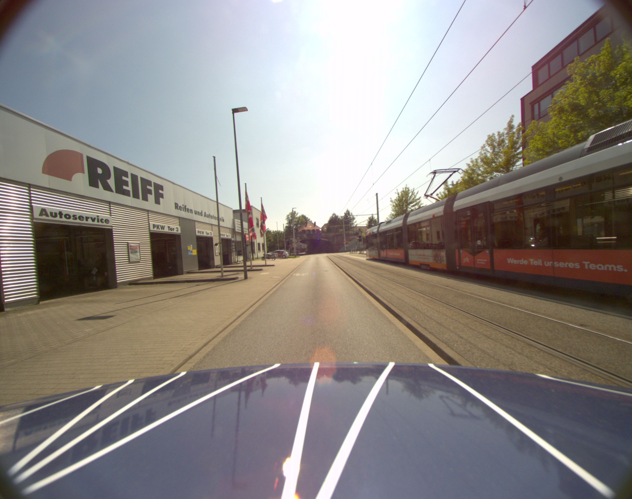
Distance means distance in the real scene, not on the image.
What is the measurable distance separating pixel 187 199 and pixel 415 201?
34.4m

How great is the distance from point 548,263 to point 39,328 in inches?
481

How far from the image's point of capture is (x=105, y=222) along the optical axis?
10501 mm

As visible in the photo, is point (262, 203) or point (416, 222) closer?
point (416, 222)

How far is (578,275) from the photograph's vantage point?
451cm

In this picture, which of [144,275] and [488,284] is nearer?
[488,284]

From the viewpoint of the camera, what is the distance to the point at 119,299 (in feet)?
29.1

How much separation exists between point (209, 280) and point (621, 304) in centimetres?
1384

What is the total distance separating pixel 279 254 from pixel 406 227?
2817 centimetres

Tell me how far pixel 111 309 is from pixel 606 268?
12.5 meters

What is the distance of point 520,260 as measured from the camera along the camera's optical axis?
19.0ft

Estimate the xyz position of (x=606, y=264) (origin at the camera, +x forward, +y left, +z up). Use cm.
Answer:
(404, -527, -23)

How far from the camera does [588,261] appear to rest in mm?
4298

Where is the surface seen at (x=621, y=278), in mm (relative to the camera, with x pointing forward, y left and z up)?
(3862, -5297, -456)

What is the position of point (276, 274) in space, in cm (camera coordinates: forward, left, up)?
(1503, 275, -153)

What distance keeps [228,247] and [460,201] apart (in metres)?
23.6

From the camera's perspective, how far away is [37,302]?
792 cm

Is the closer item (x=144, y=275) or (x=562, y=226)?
(x=562, y=226)

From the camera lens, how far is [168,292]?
32.5 feet

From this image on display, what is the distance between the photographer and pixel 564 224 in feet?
20.2

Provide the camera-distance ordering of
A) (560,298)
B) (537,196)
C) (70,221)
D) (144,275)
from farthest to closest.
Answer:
1. (144,275)
2. (70,221)
3. (560,298)
4. (537,196)

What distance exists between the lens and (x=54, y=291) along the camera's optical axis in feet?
41.1

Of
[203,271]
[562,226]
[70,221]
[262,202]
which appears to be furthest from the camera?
[262,202]
